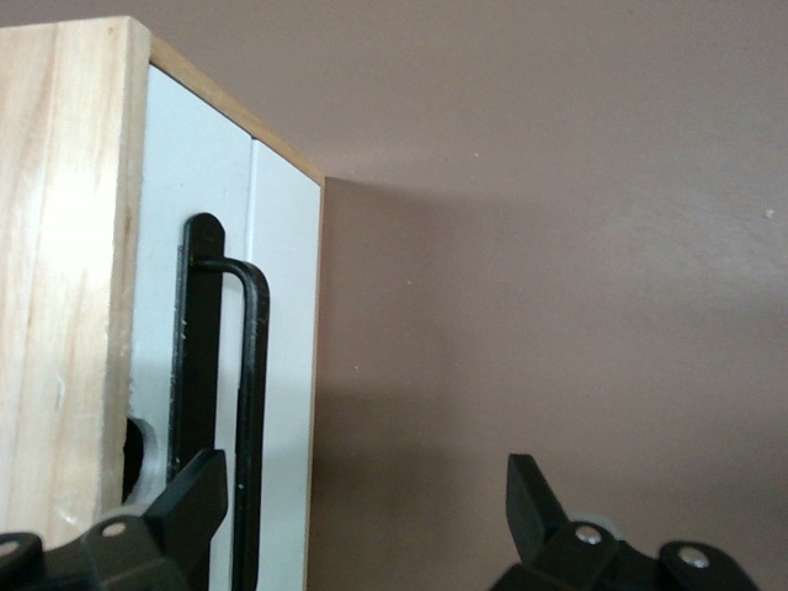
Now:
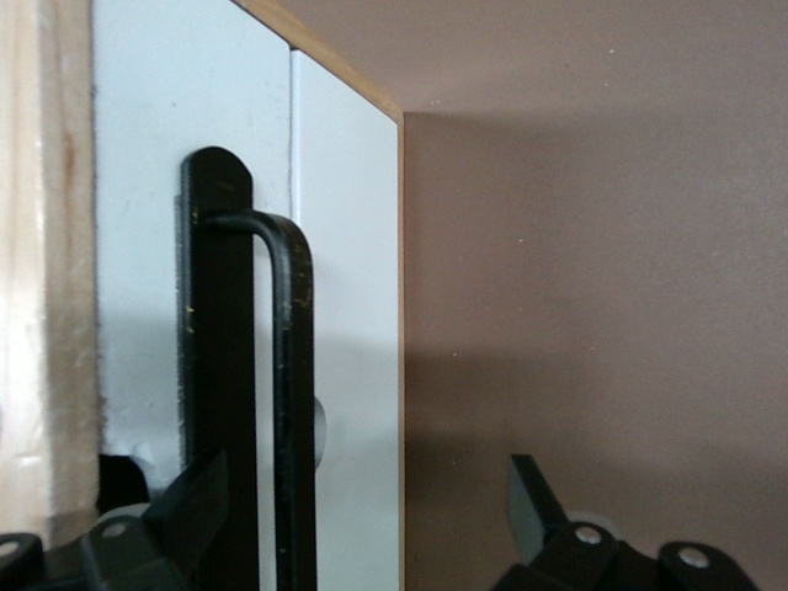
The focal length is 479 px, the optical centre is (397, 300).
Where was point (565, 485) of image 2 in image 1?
[436, 467]
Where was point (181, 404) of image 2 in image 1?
[172, 387]
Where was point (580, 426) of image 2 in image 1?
[447, 422]
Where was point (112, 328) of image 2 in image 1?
[138, 331]
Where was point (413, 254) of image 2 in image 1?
[327, 287]
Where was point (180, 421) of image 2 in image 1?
[171, 399]
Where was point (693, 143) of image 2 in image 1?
[526, 224]
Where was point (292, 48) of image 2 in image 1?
[253, 138]
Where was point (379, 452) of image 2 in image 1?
[294, 443]
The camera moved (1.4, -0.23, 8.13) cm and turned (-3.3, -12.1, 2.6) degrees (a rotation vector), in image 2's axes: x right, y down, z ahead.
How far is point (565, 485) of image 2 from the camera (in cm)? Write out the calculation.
Match in image 1: (436, 467)
Lens distortion: small
With the camera's turn undone = (436, 467) rotated by (3.3, 12.1, -2.6) degrees = (547, 439)
Shift in y = 439 - 485 = -46 px
Pixels from centre = 439 - 300 = 139 px
Depth = (focal length * move down - pixels from centre * move ahead) / shift = (479 * (-0.23) - 139 * 8.13) / (-46) = (-110.17 - 1130.07) / (-46) = -1240.24 / (-46) = 27.0 cm
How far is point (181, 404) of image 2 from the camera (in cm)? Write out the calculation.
Match in image 1: (172, 387)
Lens distortion: small
With the camera's turn undone = (172, 387) rotated by (3.3, 12.1, -2.6) degrees = (290, 361)
Shift in x = 290 - 181 = 109 px
Pixels from centre = 290 - 397 = -107 px
Depth = (focal length * move right - pixels from centre * move ahead) / shift = (479 * 1.4 - (-107) * 8.13) / 109 = (670.6 - (-869.91)) / 109 = 1540.51 / 109 = 14.1 cm
